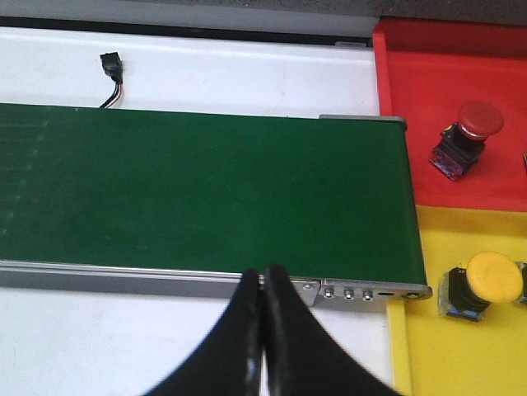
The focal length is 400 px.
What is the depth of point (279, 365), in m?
0.070
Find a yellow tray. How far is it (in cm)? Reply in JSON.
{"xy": [453, 356], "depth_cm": 33.0}
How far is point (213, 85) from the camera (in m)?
0.480
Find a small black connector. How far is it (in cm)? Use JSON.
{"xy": [112, 65], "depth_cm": 47.5}
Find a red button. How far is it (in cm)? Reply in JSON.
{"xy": [480, 119], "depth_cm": 35.4}
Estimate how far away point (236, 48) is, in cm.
51.1
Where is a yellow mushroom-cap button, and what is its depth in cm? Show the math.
Pixel: (495, 280)
Edge pixels: (494, 252), (494, 302)
Span in pixels = 302 - 252 = 50 px
Actual span ≈ 3.6 cm
Distance from the camera = focal length · actual span / span in pixels = 400 · 3.6 / 50 = 28.8 cm
